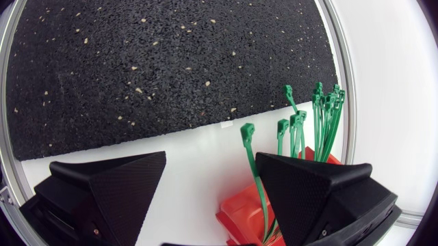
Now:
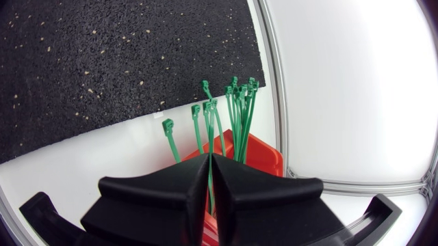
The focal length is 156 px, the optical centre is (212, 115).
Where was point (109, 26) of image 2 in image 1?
[163, 13]
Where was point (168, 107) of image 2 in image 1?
[240, 116]
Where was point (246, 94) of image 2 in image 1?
[333, 106]
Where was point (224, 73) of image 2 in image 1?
[302, 77]
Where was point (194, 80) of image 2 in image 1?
[270, 84]
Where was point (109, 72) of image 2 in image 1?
[164, 68]
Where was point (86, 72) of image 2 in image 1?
[134, 68]
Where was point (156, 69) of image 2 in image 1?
[226, 67]
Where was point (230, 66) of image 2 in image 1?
[307, 69]
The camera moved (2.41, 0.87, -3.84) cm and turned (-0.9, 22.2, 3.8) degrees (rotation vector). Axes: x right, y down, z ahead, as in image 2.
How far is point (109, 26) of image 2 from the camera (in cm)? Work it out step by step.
In image 1: (163, 13)
Lens distortion: too large to triangulate
Estimated depth ~ 13.3 cm
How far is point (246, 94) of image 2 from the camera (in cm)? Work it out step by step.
In image 1: (333, 106)
Lens distortion: too large to triangulate
Estimated depth ~ 20.9 cm
